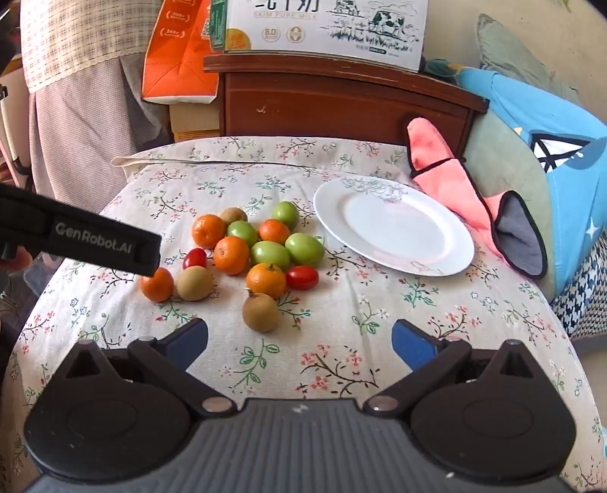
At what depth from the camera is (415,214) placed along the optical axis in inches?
13.85

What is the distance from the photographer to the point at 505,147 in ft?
1.120

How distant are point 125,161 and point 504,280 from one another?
0.603 meters

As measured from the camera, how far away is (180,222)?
29.8cm

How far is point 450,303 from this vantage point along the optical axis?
239mm

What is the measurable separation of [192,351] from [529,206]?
0.432 metres

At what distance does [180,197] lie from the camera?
337 mm

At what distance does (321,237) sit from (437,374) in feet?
0.768

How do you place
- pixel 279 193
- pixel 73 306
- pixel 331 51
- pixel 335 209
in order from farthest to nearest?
pixel 331 51 > pixel 279 193 > pixel 335 209 > pixel 73 306

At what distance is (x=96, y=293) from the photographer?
210 mm

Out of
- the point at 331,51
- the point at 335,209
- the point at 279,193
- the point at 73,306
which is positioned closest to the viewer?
the point at 73,306

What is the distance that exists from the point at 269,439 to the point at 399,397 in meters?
0.032

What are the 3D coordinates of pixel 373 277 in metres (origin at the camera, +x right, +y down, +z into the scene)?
(0.068, 0.020, 0.255)

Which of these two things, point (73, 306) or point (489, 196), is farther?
point (489, 196)

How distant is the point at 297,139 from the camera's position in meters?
0.422

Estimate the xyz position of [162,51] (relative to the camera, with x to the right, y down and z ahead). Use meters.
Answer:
(-0.282, -0.418, 0.412)

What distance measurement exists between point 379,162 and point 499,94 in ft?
0.862

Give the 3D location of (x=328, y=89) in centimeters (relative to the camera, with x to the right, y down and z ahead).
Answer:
(4.5, -26.4, 39.1)

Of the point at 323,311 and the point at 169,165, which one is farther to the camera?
the point at 169,165

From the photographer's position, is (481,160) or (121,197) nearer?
(121,197)

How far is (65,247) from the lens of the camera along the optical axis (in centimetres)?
8.9

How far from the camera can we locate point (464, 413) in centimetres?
4.7

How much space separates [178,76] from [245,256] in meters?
0.449
